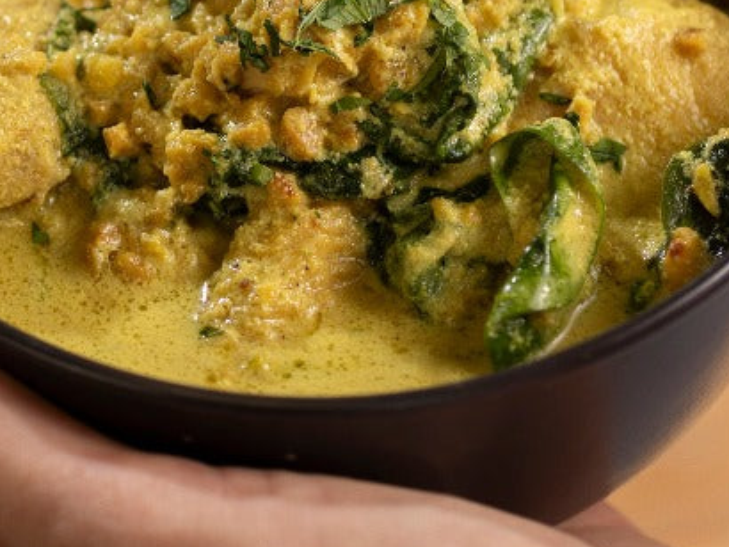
At what distance from the camera does the green leafy garnish at (553, 242) appear, in centimetres? No need to be exact. 38 cm
